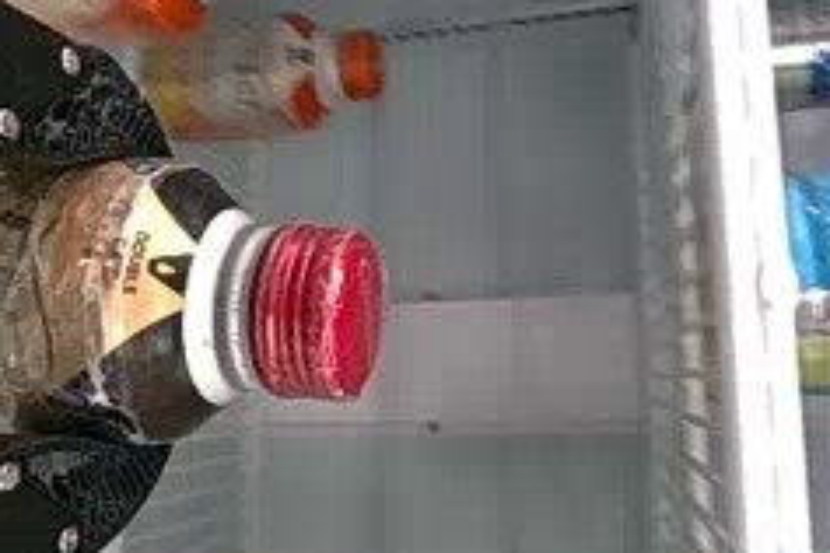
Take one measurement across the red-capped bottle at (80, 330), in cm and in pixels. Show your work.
Actual size ≈ 5.1 cm
Edge pixels: (80, 169), (80, 418)
Apparent size = 418 - 169 = 249 px
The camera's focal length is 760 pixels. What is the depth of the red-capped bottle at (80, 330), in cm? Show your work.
Depth = focal length * actual size / apparent size = 760 * 5.1 / 249 = 15.6 cm
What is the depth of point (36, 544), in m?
0.133
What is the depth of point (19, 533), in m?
0.129
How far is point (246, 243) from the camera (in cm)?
16.2
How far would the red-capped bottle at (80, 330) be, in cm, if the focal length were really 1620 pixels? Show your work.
Depth = focal length * actual size / apparent size = 1620 * 5.1 / 249 = 33.2 cm
